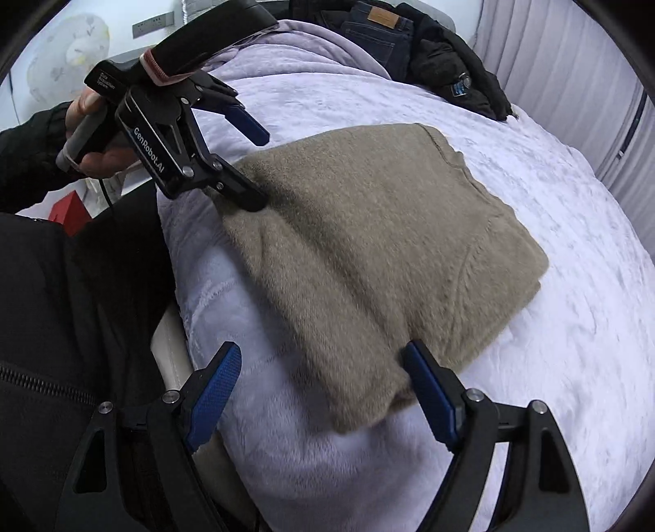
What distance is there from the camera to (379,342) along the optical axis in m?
0.119

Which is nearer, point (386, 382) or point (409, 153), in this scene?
point (386, 382)

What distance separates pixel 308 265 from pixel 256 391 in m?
0.078

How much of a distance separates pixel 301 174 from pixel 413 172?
0.317 ft

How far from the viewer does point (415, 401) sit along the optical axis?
0.120 meters

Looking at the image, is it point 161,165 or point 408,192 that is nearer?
point 161,165

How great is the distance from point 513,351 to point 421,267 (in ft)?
0.338

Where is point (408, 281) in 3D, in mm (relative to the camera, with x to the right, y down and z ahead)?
(49, 1, 134)

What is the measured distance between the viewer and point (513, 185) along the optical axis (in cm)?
29.3

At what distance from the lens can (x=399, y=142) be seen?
0.214 metres

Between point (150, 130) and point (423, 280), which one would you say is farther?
point (423, 280)

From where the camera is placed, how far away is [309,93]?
383 millimetres

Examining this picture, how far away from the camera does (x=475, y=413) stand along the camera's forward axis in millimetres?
62

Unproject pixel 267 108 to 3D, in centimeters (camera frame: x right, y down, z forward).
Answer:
(-8.1, -26.4, 31.6)

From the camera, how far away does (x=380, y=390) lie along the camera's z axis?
0.352ft

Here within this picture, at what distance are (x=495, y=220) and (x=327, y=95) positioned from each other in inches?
15.13

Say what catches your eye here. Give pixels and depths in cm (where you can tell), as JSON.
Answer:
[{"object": "sweater", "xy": [368, 245], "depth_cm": 14.2}, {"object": "white curtain", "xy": [572, 82]}]

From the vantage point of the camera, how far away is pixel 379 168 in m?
0.181
